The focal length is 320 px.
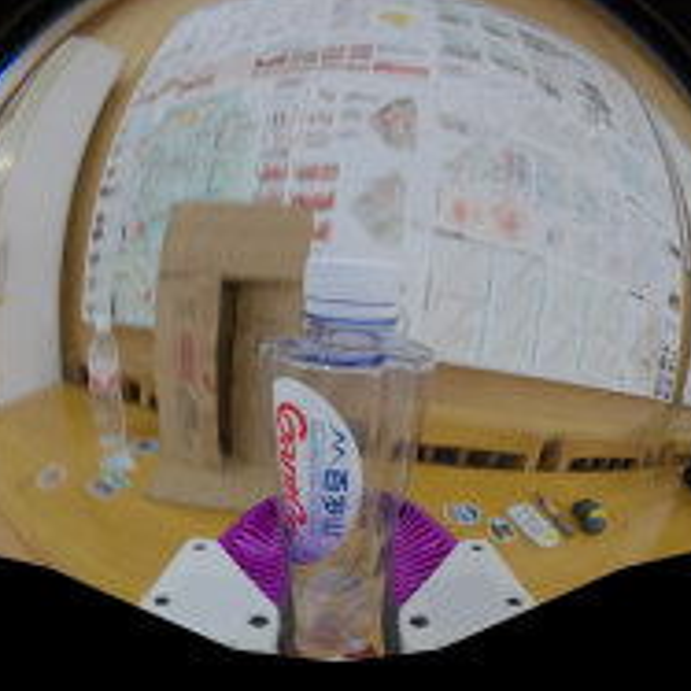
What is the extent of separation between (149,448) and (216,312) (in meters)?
0.297

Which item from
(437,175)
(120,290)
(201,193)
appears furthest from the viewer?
(120,290)

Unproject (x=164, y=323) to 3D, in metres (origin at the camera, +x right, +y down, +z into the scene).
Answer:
(-0.258, -0.036, 0.410)

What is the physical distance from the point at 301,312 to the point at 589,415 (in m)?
0.683

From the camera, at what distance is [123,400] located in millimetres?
671

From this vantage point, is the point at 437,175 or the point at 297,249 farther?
the point at 437,175

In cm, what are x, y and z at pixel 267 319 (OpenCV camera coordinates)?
(-11.0, -3.8, 45.2)

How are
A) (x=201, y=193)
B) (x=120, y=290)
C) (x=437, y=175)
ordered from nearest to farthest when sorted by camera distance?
(x=437, y=175)
(x=201, y=193)
(x=120, y=290)

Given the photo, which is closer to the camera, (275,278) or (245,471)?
(275,278)

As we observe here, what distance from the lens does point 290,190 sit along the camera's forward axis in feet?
1.875

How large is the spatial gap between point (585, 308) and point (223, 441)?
0.747 m

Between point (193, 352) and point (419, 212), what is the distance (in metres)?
0.451

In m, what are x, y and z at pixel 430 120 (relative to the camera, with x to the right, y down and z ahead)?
(0.175, -0.463, 0.520)

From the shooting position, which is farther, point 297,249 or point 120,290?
point 120,290

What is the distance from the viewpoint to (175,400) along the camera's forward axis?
0.427 metres

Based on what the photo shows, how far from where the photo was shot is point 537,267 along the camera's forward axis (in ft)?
1.784

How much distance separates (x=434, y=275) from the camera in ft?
1.859

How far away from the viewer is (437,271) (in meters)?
0.565

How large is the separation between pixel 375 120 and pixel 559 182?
0.410m

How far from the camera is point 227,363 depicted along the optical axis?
0.457 m

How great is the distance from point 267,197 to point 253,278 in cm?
25.8

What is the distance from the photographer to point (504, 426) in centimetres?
60.2

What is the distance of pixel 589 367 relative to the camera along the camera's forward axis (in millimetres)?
555
